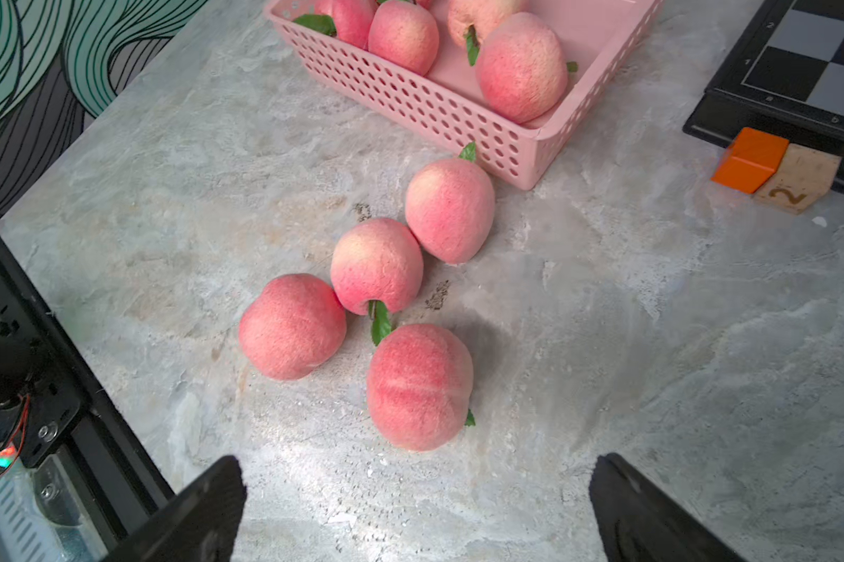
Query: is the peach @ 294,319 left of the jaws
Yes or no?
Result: yes
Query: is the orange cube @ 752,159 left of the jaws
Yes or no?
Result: no
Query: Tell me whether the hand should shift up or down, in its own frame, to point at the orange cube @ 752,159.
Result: up
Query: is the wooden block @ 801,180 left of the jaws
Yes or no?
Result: no
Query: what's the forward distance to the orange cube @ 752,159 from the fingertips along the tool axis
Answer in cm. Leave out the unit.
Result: 20.5
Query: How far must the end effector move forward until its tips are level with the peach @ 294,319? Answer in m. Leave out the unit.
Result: 0.153
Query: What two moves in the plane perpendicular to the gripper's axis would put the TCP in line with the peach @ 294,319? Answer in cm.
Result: 8.4 left, 5.6 down
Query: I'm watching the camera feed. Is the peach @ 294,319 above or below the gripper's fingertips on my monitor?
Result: above
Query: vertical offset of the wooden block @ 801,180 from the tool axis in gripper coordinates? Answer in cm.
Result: 3.1 up
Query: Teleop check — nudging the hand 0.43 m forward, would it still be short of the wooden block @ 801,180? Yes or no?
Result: no
